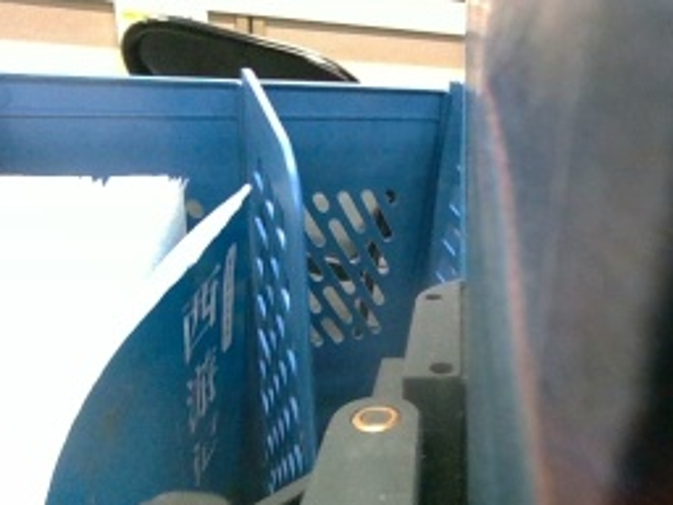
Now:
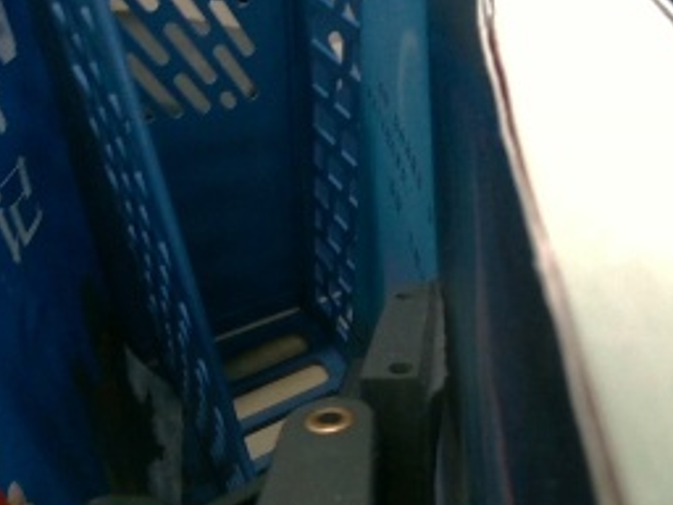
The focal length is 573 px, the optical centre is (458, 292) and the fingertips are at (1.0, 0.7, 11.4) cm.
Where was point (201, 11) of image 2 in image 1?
[352, 279]
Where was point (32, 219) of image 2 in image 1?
[211, 447]
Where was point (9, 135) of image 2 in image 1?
[214, 400]
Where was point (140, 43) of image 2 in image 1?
[308, 298]
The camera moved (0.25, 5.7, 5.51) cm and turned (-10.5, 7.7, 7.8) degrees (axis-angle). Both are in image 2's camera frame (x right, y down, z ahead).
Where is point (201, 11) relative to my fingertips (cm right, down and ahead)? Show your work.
Match in image 1: (352, 279)
Lens distortion: small
Without the rotation = (352, 279) rotated by (10.5, -7.7, -7.8) degrees = (259, 191)
Parallax in y = 191 − 11 = 180 px
Pixels from centre = 191 − 292 = -101 px
Depth = (focal length × move down − pixels from centre × move ahead) / parallax = (573 × 5.7 − (-101) × 5.51) / 180 = (3266.1 − (-556.51)) / 180 = 3822.61 / 180 = 21.2 cm
Right of the camera ≈ -9.7 cm
Down from the camera ≈ -10.5 cm
Offset = (right, down, depth) − fingertips = (-9.7, -10.5, 21.2) − (1.0, 0.7, 11.4) = (-10.7, -11.2, 9.8) cm
Is that point where the fingertips would close? no
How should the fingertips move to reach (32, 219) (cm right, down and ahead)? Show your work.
Match in image 1: (211, 447)
Lens distortion: small
Without the rotation = (211, 447) rotated by (10.5, -7.7, -7.8) degrees = (143, 383)
Parallax in y = 383 − 219 = 164 px
Pixels from centre = 383 − 292 = 91 px
Depth = (focal length × move down − pixels from centre × move ahead) / parallax = (573 × 5.7 − 91 × 5.51) / 164 = (3266.1 − 501.41) / 164 = 2764.69 / 164 = 16.9 cm
Right of the camera = (x − centre x) × depth / focal length = (32 − 458) × 16.9 / 573 = -12.6 cm
Down from the camera = (y − centre y) × depth / focal length = (219 − 292) × 16.9 / 573 = -2.2 cm
Offset = (right, down, depth) − fingertips = (-12.6, -2.2, 16.9) − (1.0, 0.7, 11.4) = (-13.6, -2.9, 5.5) cm
Is that point where the fingertips would close? no
